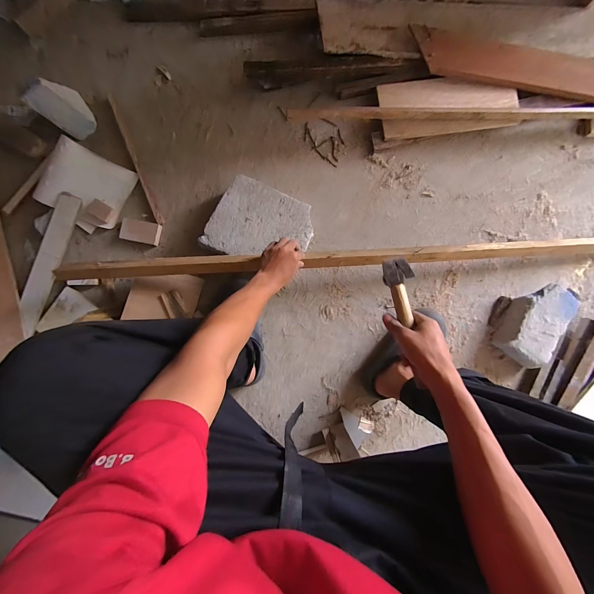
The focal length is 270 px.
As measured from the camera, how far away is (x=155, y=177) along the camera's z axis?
72.6cm

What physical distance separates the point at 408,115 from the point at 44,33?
1.01 meters

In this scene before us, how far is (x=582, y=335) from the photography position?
728 mm

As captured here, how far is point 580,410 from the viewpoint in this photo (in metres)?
0.70

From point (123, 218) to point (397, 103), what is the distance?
0.80 m

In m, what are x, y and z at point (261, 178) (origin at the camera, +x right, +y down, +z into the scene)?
(-0.098, -0.328, 0.746)

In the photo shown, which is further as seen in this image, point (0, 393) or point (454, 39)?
point (454, 39)

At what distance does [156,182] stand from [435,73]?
2.621 feet

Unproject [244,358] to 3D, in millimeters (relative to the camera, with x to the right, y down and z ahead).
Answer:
(-112, 132, 579)

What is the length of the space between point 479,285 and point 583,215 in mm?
367

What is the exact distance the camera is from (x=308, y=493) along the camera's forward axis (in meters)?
0.34

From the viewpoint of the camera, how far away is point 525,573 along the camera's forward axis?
0.26 m

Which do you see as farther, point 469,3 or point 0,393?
point 469,3

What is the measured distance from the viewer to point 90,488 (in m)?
0.18

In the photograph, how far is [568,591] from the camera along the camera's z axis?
242 mm

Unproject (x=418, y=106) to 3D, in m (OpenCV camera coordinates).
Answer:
(0.323, -0.508, 0.720)

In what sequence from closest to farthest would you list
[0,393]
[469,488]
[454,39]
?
1. [0,393]
2. [469,488]
3. [454,39]

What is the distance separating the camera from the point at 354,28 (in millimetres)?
701

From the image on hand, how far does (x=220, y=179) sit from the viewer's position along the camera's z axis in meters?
0.74

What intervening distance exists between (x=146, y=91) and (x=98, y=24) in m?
0.24

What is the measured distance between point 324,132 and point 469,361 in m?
0.75

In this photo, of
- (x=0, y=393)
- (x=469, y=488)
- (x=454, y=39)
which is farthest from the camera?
(x=454, y=39)

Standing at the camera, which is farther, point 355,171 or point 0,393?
point 355,171
